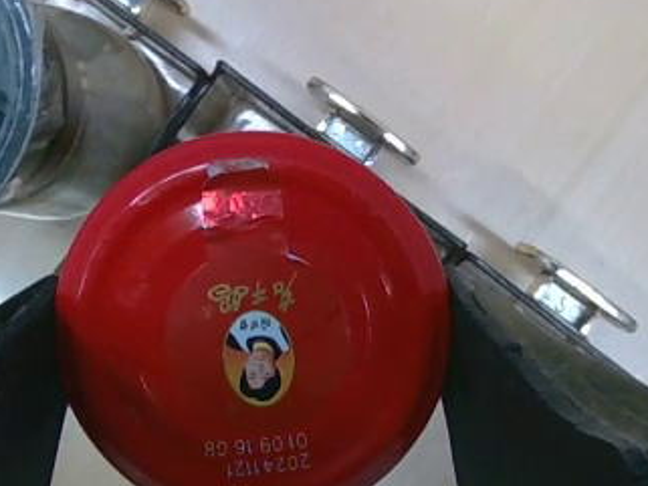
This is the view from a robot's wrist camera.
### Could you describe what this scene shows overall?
A round lid with a small oval portrait, gold characters and a printed date code is seen from above, between two dark gripper fingers. Behind it are a dark-edged metal structure with shiny knob-like pieces and a pale surface. Part of a clear or greyish container is visible at the left.

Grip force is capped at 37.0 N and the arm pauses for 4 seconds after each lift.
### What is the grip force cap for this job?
The grip force is capped at 37.0 N.

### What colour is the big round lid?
The big round lid is red.

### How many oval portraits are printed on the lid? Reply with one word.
One

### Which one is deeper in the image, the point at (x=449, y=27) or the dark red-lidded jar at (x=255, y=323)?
The point at (x=449, y=27)

